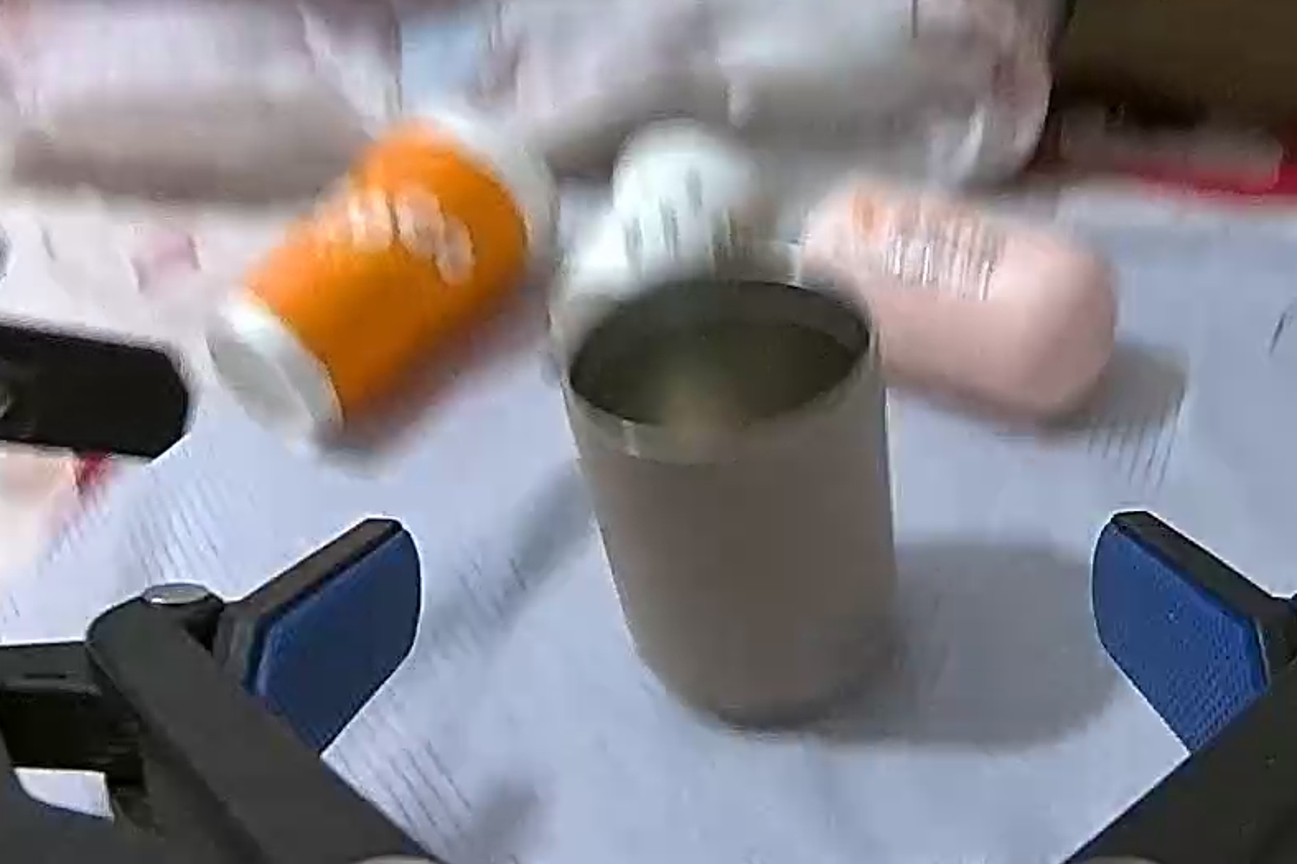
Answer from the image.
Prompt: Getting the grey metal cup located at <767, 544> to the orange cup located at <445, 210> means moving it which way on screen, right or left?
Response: left

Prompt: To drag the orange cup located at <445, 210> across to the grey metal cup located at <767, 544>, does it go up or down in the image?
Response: down

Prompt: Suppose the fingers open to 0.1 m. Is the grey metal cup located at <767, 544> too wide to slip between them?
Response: No

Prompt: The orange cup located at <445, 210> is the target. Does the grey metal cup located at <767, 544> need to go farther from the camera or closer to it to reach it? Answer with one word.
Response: farther

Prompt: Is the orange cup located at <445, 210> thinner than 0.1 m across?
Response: Yes

